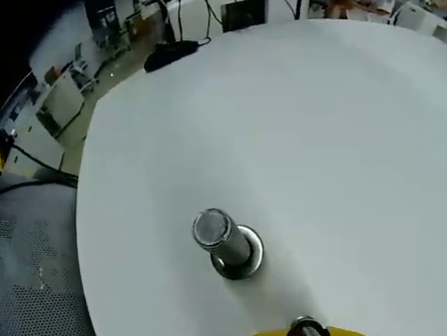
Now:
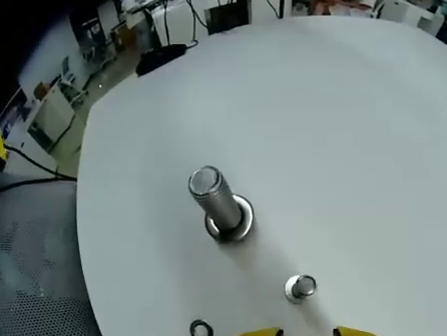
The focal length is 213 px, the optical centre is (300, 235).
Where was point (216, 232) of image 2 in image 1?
[222, 266]
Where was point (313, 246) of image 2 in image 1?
[324, 285]
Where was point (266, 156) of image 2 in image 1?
[278, 180]
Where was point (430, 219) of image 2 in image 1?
[444, 256]
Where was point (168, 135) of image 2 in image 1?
[173, 144]
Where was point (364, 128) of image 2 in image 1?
[384, 152]
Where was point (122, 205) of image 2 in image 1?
[122, 219]
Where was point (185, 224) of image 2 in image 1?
[189, 250]
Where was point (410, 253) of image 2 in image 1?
[421, 293]
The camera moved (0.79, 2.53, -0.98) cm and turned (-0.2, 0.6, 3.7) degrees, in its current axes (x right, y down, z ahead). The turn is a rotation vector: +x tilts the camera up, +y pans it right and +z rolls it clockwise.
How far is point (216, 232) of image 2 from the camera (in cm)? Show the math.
Match in image 1: (222, 266)
Lens distortion: too large to triangulate
Depth by eye ≈ 14.1 cm
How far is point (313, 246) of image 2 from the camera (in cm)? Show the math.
Match in image 1: (324, 285)
Lens distortion: small
With the camera's turn undone = (324, 285) rotated by (0.2, -0.6, -3.7) degrees = (325, 283)
Parallax in y = 283 − 246 = 37 px
Pixels from centre = 283 − 235 = 48 px
Depth = (focal length × move down − pixels from centre × move ahead) ÷ parallax = (213 × 2.53 − 48 × (-0.98)) ÷ 37 = (538.89 − (-47.04)) ÷ 37 = 585.93 ÷ 37 = 15.8 cm
